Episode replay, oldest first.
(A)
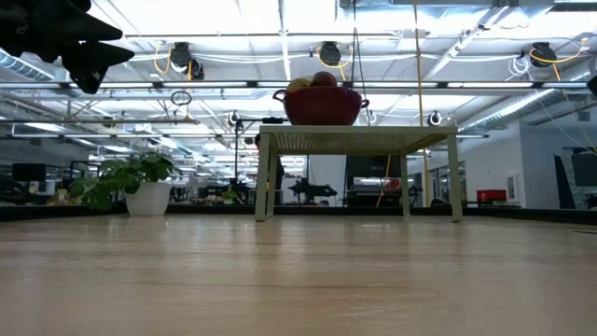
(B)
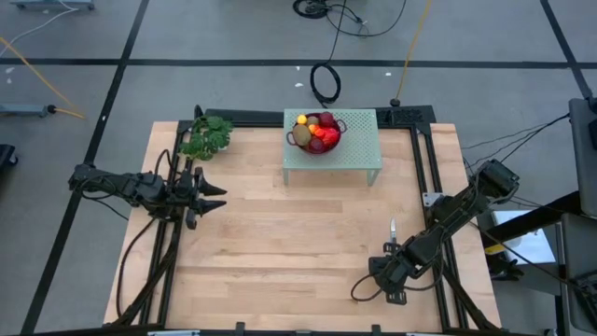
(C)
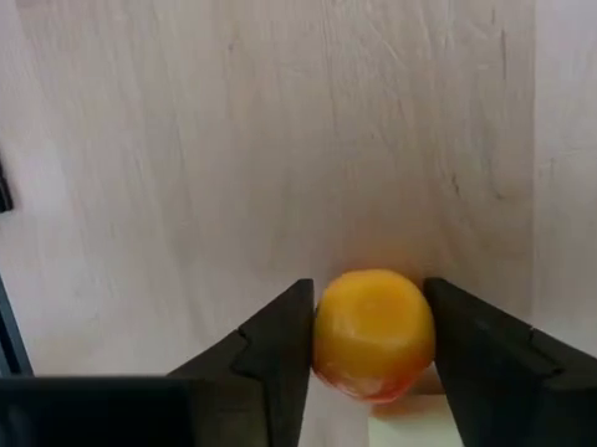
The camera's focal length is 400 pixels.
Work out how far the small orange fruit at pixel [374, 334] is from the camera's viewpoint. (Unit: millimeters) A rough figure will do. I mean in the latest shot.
Around 84 mm.
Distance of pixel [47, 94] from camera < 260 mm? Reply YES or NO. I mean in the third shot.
YES.
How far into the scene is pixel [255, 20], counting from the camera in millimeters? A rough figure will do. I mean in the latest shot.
Around 100 mm.
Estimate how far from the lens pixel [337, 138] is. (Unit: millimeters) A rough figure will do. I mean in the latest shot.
Around 101 mm.
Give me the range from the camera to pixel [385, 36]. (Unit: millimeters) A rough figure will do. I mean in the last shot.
Around 91 mm.
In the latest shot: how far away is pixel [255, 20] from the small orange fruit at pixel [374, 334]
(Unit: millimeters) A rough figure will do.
Around 80 mm.
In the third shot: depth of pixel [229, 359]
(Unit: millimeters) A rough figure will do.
Around 64 mm.
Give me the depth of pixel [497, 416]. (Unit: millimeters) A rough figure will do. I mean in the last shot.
Around 66 mm.
